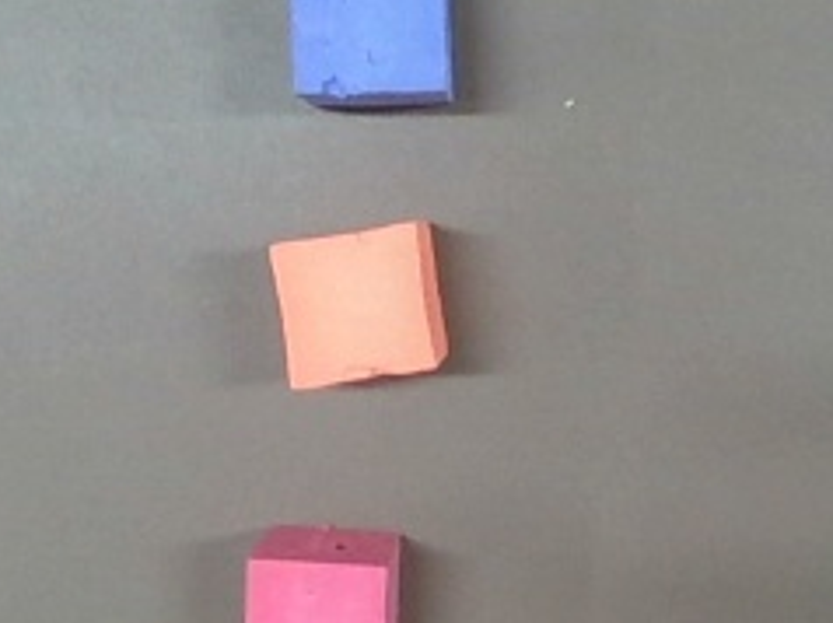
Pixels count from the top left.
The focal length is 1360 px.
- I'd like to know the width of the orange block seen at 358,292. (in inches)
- About 2.5 inches.
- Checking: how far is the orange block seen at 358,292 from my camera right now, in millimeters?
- About 549 millimeters.
